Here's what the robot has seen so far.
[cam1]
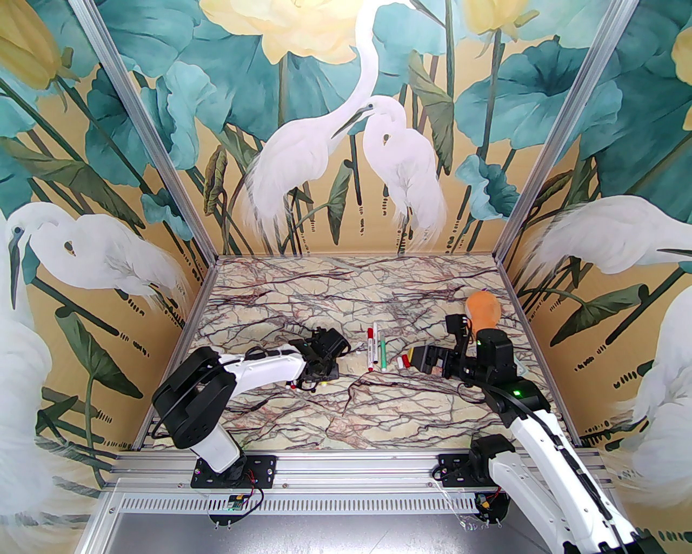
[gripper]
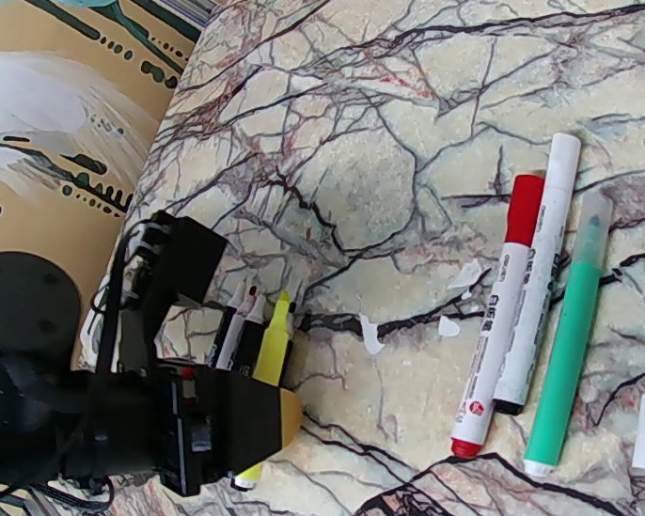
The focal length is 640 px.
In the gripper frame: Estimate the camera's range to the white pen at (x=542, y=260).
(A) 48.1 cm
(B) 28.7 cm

(B) 28.7 cm

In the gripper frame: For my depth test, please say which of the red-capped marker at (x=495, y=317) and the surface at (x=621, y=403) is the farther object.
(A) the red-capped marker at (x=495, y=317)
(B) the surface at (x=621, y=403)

(A) the red-capped marker at (x=495, y=317)

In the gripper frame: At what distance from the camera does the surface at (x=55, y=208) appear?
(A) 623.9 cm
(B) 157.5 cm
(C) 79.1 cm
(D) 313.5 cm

(C) 79.1 cm

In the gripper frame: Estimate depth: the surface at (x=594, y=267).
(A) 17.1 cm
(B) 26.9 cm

(B) 26.9 cm

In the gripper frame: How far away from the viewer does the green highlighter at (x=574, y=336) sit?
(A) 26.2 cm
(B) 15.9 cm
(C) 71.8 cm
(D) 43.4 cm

(A) 26.2 cm

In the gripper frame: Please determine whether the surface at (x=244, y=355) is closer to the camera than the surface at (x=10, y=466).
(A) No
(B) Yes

(A) No

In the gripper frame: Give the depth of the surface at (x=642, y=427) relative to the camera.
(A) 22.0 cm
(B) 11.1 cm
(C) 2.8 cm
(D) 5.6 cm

(A) 22.0 cm

